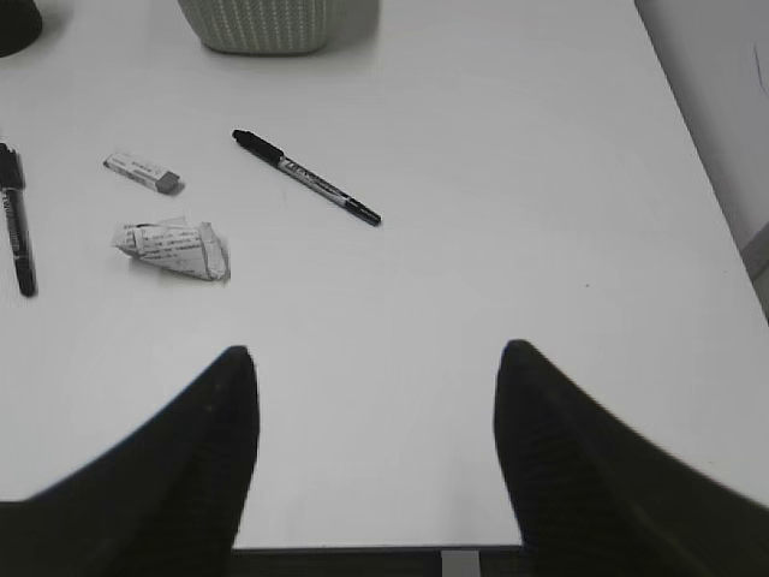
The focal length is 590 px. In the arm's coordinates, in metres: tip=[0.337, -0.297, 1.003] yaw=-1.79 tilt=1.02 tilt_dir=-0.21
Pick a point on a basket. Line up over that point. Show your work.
Basket: at (242, 27)
Spot straight below the gripper: (379, 558)
Error right in the image ≈ -0.107 m
Error up in the image ≈ 0.386 m
Image right, in the arm's axes = (cos(yaw), sin(yaw)) = (cos(-1.79), sin(-1.79)) = (-0.217, -0.976)
Image up, in the arm's axes = (-sin(yaw), cos(yaw)) = (0.976, -0.217)
Move = error right * image right + error up * image up = -0.107 * (-0.217, -0.976) + 0.386 * (0.976, -0.217) = (0.400, 0.021) m
Target = tip + move = (0.337, -0.297) + (0.400, 0.021) = (0.737, -0.276) m
Length of the move = sqrt(0.400^2 + 0.021^2) = 0.401 m
Lined up before the move (within 0.02 m)? 0.401 >= 0.02, so no
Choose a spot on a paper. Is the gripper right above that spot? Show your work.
Paper: at (172, 245)
Spot straight below the gripper: (379, 558)
Error right in the image ≈ -0.128 m
Error up in the image ≈ 0.175 m
Image right, in the arm's axes = (cos(yaw), sin(yaw)) = (cos(-1.79), sin(-1.79)) = (-0.217, -0.976)
Image up, in the arm's axes = (-sin(yaw), cos(yaw)) = (0.976, -0.217)
Move = error right * image right + error up * image up = -0.128 * (-0.217, -0.976) + 0.175 * (0.976, -0.217) = (0.199, 0.087) m
Target = tip + move = (0.337, -0.297) + (0.199, 0.087) = (0.536, -0.210) m
Length of the move = sqrt(0.199^2 + 0.087^2) = 0.217 m
Lined up (within 0.02 m)? 0.217 >= 0.02, so no
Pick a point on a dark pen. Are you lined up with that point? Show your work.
Dark pen: at (249, 141)
Spot straight below the gripper: (379, 558)
Error right in the image ≈ -0.096 m
Error up in the image ≈ 0.289 m
Image right, in the arm's axes = (cos(yaw), sin(yaw)) = (cos(-1.79), sin(-1.79)) = (-0.217, -0.976)
Image up, in the arm's axes = (-sin(yaw), cos(yaw)) = (0.976, -0.217)
Move = error right * image right + error up * image up = -0.096 * (-0.217, -0.976) + 0.289 * (0.976, -0.217) = (0.303, 0.031) m
Target = tip + move = (0.337, -0.297) + (0.303, 0.031) = (0.640, -0.266) m
Length of the move = sqrt(0.303^2 + 0.031^2) = 0.305 m
Lined up (within 0.02 m)? 0.305 >= 0.02, so no
